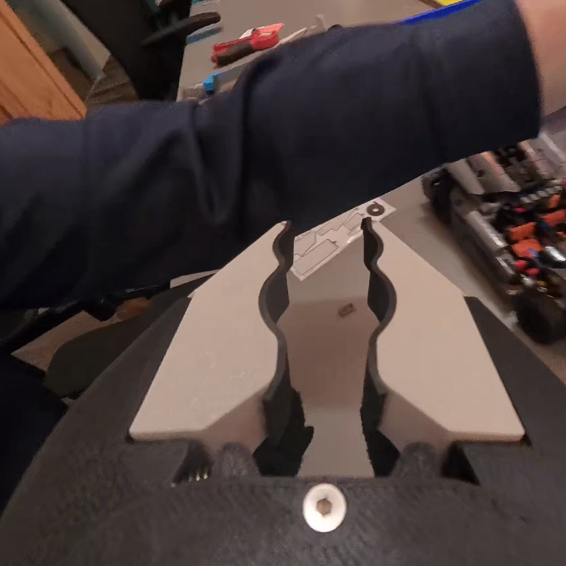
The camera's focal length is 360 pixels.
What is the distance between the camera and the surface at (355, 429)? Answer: 29.8 cm
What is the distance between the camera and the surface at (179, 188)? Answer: 24.3 cm
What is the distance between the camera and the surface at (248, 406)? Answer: 7.0 cm
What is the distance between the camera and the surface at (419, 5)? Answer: 72.8 cm
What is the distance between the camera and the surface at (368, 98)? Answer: 19.3 cm
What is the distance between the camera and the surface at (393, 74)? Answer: 18.7 cm
